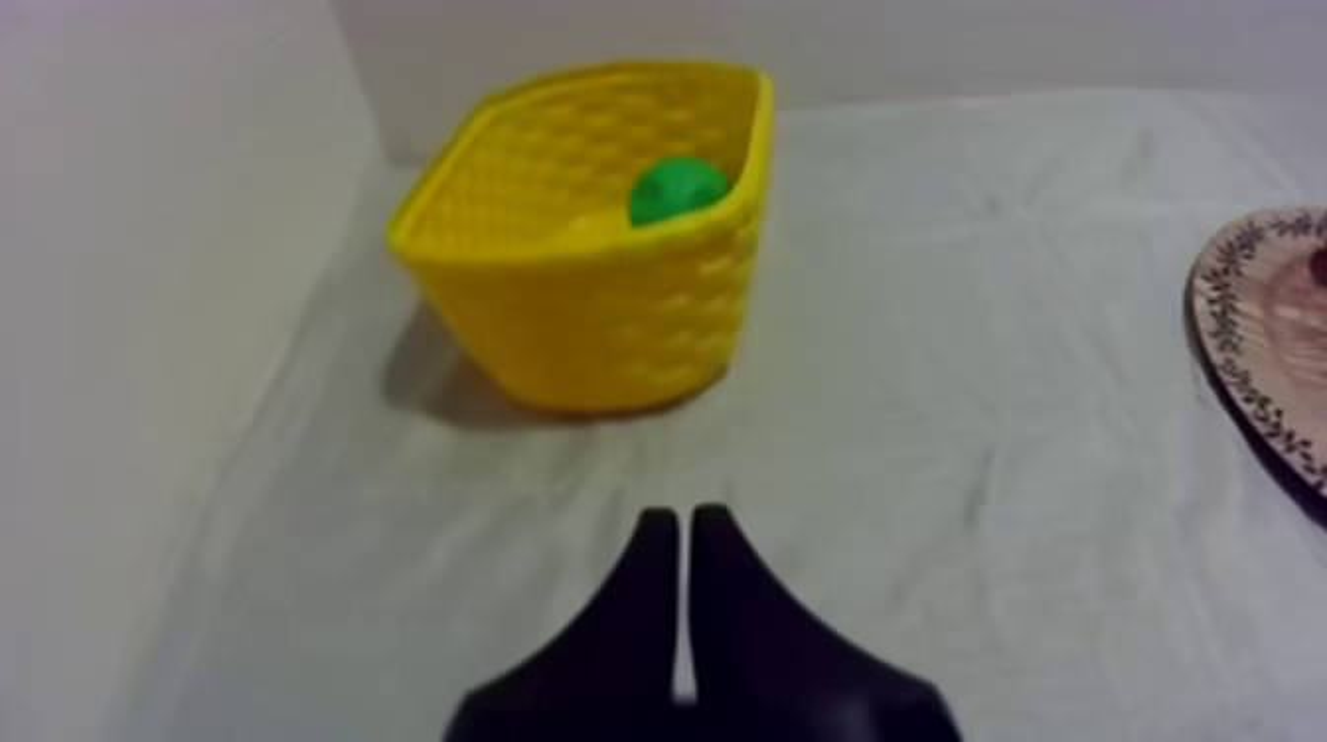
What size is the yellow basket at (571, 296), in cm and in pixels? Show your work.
Physical size: about 18.8 cm
Opposite edges: (388, 238), (759, 238)
Size in pixels = 759 - 388 = 371 px
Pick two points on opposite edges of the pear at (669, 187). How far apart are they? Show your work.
Physical size: about 6.1 cm
Opposite edges: (630, 200), (720, 172)
Size in pixels = sqrt((720 - 630)^2 + (200 - 172)^2) = 94 px
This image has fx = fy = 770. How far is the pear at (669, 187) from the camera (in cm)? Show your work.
Depth = focal length * physical size / size in pixels = 770 * 6.1 / 94 = 50.0 cm
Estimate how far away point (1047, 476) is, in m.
0.326
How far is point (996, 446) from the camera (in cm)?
34.5
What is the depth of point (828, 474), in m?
0.356
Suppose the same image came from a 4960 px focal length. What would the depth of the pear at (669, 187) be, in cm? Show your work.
Depth = focal length * physical size / size in pixels = 4960 * 6.1 / 94 = 321.9 cm
